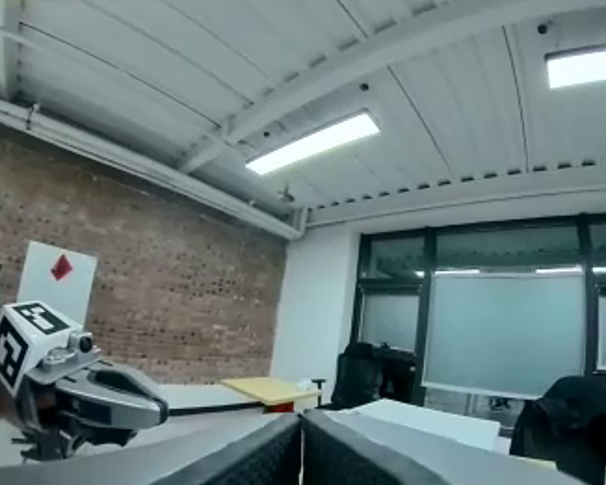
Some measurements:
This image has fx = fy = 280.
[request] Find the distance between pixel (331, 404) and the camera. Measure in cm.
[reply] 280.7 centimeters
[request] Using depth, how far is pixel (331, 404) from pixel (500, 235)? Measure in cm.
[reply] 273.3 centimeters
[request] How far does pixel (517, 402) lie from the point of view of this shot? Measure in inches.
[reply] 85.4 inches
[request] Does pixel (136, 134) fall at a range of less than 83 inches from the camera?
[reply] no
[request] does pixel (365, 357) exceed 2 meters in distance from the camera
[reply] yes
